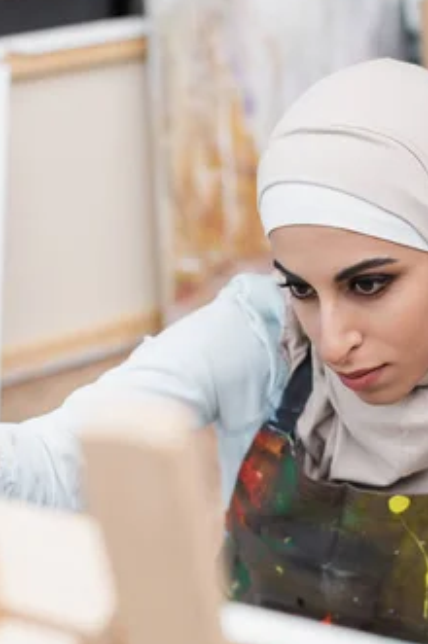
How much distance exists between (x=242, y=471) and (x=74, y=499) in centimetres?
22

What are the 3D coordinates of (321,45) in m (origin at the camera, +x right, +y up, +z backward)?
(0.24, 0.61, -3.07)

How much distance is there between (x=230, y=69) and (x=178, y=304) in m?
0.52

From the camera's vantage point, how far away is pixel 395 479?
4.17 feet

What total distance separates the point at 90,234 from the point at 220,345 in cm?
173

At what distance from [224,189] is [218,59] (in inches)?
11.0

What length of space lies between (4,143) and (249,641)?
7.29ft

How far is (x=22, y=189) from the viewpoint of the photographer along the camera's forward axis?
9.48 ft

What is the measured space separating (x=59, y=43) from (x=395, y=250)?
1.88 metres

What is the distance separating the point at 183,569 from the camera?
0.55m

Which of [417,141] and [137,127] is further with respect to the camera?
[137,127]

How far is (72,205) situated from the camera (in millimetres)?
2962

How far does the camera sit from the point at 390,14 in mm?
3180

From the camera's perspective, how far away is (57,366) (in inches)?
117

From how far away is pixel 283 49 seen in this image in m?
3.03

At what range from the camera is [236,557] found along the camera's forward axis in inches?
54.1

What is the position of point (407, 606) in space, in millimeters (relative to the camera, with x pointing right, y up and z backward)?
(183, -269, -1284)

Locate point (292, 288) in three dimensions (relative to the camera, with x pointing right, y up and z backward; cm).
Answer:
(7, 3, -117)

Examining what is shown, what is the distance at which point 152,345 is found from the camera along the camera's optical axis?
1.29 metres

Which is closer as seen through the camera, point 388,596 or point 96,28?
point 388,596

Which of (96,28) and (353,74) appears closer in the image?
(353,74)
